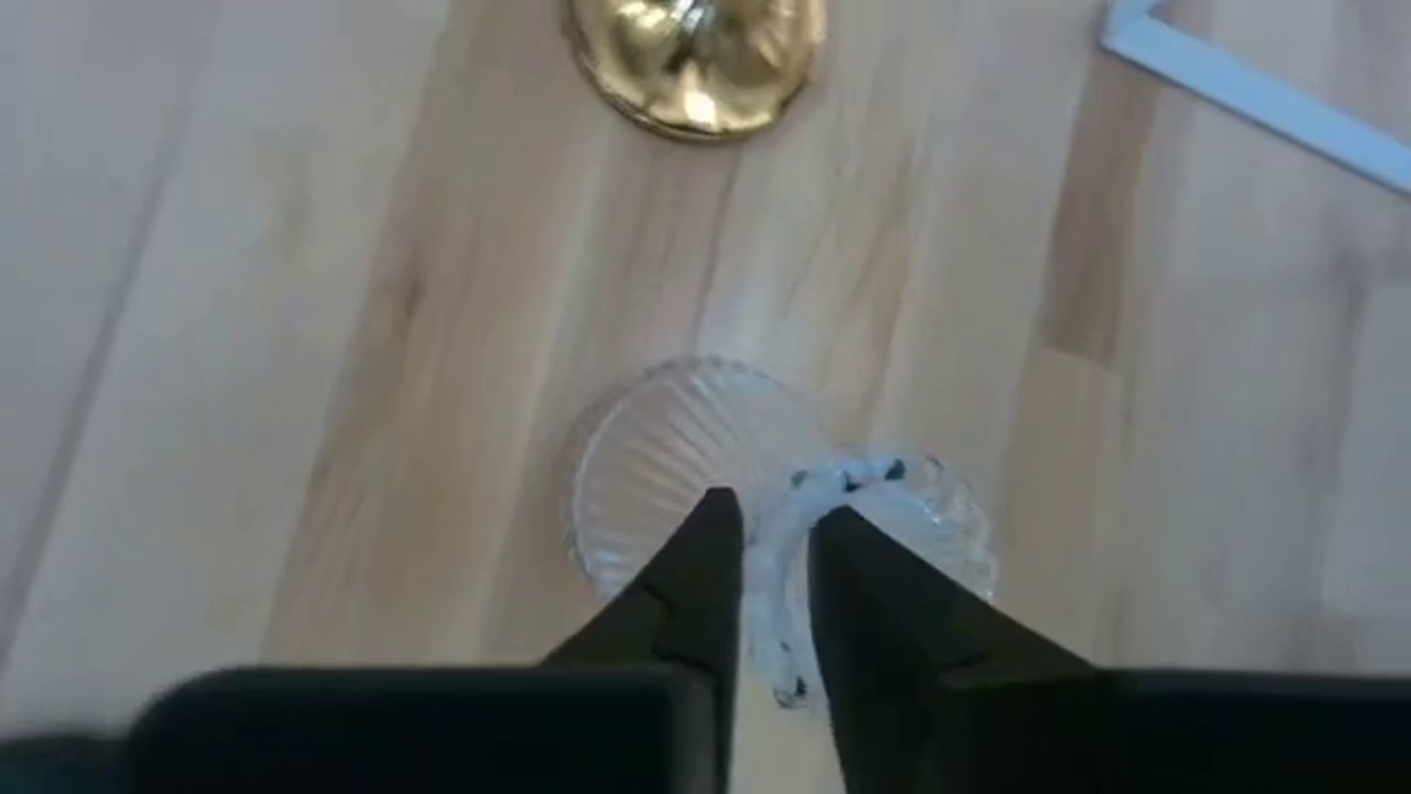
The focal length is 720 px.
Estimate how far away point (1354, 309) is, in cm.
21.8
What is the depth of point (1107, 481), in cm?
19.9
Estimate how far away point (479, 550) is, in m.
0.159
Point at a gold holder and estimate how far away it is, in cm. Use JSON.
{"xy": [697, 65], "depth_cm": 16.9}
